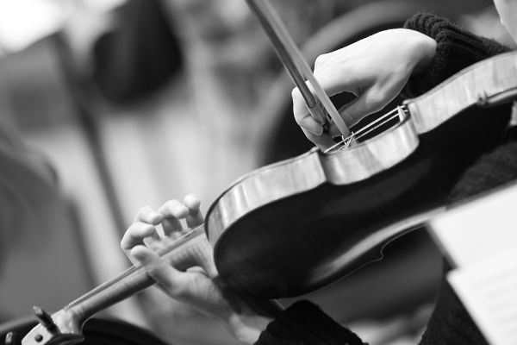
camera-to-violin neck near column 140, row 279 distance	33.3 inches
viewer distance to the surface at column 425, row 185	31.4 inches
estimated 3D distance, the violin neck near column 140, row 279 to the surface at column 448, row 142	10.2 inches
